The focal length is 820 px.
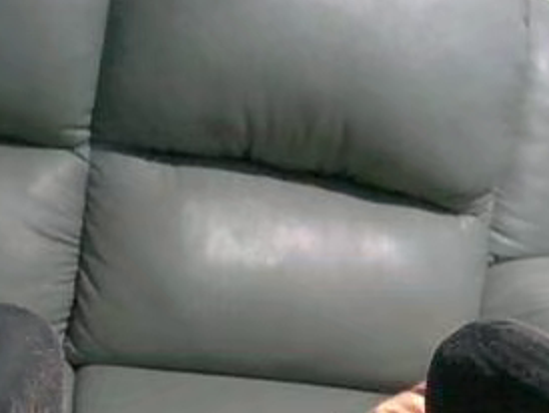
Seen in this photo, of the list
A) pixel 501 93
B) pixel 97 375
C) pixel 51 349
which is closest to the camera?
pixel 51 349

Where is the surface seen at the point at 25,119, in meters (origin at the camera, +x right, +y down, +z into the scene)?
(-0.294, -0.103, 0.946)

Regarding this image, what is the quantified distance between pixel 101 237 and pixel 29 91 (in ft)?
0.62

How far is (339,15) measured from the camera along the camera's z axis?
3.249 feet

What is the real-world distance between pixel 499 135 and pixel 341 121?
0.23 metres

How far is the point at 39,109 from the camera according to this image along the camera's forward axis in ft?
3.10

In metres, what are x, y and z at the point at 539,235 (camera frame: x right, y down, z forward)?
(0.362, 0.042, 1.156)

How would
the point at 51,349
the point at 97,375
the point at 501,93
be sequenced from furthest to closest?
the point at 501,93, the point at 97,375, the point at 51,349

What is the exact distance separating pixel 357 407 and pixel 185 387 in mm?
205

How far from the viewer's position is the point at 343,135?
1021 millimetres

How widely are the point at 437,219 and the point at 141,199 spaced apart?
1.285 ft

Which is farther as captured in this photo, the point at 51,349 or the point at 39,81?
the point at 39,81

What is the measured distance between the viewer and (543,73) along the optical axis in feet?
3.85

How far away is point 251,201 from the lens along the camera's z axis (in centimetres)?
101.4

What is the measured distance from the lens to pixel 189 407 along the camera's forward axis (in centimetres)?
87.2

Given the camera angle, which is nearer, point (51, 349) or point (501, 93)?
point (51, 349)

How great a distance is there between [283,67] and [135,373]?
0.40 m

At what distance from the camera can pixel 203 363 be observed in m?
0.96

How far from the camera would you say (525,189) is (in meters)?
1.15

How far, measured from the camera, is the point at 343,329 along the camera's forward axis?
998 mm

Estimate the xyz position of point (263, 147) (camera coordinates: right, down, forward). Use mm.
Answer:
(-15, -72, 1016)

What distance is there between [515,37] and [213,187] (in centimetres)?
44.6
